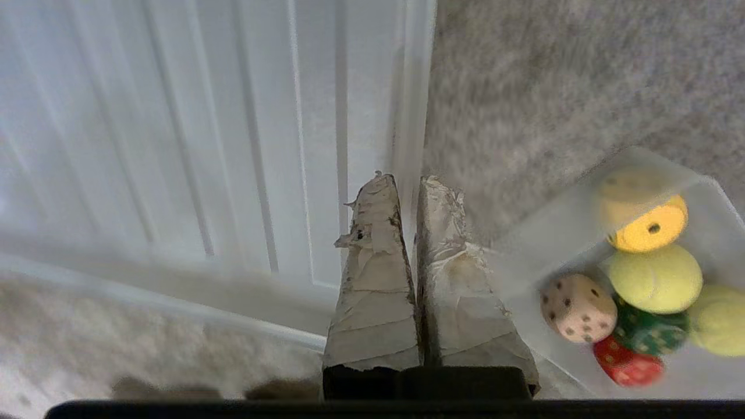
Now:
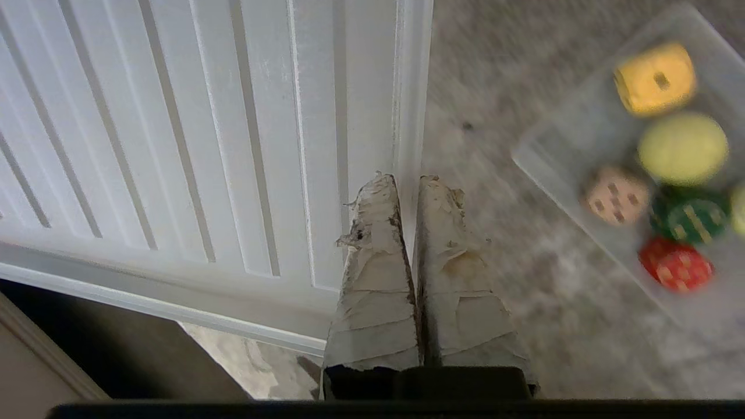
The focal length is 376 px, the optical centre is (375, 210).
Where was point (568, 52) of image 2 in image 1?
[541, 162]
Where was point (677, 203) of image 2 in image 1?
[642, 322]
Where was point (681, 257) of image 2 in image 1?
[639, 364]
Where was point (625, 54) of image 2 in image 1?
[605, 170]
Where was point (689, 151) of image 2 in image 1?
[668, 291]
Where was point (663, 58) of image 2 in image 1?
[660, 206]
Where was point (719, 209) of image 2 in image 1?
[680, 328]
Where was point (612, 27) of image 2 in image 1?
[592, 139]
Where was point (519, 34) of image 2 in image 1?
[483, 139]
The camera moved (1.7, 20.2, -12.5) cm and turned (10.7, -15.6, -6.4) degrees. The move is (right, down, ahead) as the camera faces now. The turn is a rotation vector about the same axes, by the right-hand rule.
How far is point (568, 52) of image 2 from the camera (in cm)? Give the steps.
Match in image 1: (541, 162)
Lens distortion: small
Corrected for the turn = (541, 162) rotated by (-10.7, 15.6, 6.4) degrees = (685, 259)
Parallax in y = 259 - 52 = 207 px
Pixels from centre = 259 - 210 = 49 px
Depth = (focal length * move down - pixels from centre * move ahead) / parallax = (376 * 20.2 - 49 * (-12.5)) / 207 = (7595.2 - (-612.5)) / 207 = 8207.7 / 207 = 39.7 cm
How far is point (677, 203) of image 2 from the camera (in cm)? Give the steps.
Match in image 1: (642, 322)
Lens distortion: small
Corrected for the turn = (642, 322) rotated by (-10.7, 15.6, 6.4) degrees = (857, 505)
Parallax in y = 505 - 203 = 302 px
Pixels from centre = 505 - 210 = 295 px
Depth = (focal length * move down - pixels from centre * move ahead) / parallax = (376 * 20.2 - 295 * (-12.5)) / 302 = (7595.2 - (-3687.5)) / 302 = 11282.7 / 302 = 37.4 cm
